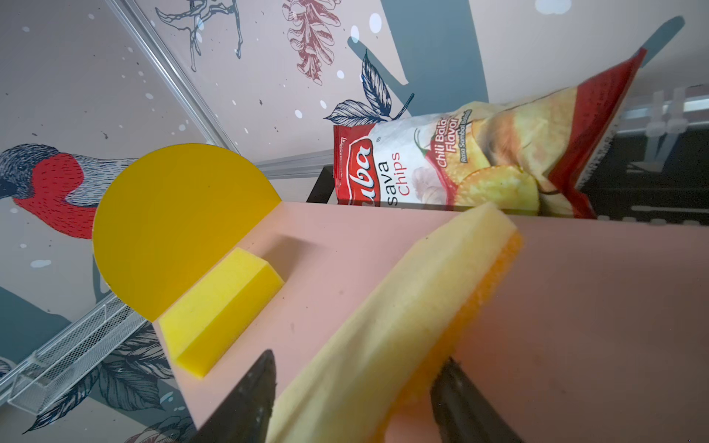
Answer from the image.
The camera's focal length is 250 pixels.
Q1. To keep the yellow sponge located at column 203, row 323 in the shot while discarding one half, left or right, which half goes?
A1. right

Q2. To spot the yellow sponge near the beginning of an edge-to-edge sweep of the photo, should the sweep begin at the right or left edge?
A2. left

